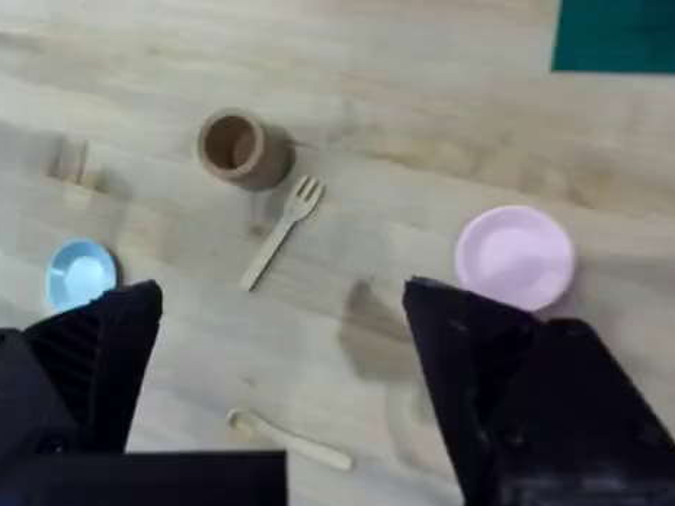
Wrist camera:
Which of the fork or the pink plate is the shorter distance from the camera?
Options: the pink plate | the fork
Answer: the pink plate
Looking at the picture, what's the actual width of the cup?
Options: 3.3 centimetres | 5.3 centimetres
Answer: 5.3 centimetres
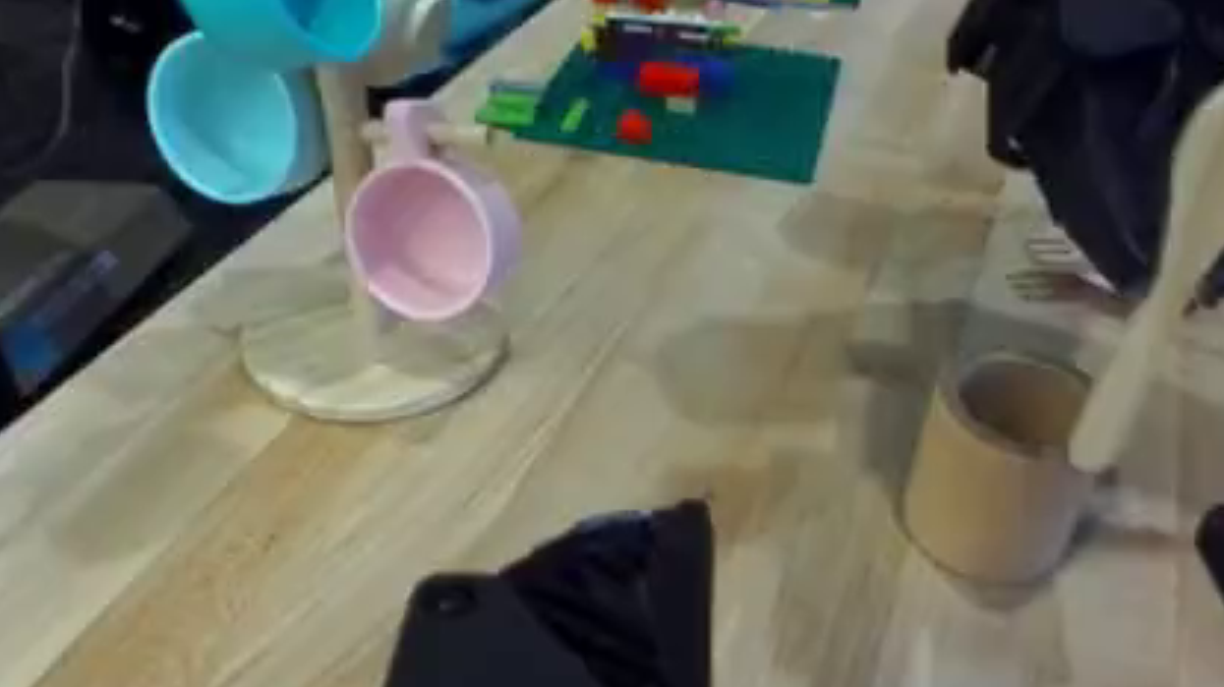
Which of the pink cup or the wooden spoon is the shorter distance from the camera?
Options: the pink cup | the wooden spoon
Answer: the wooden spoon
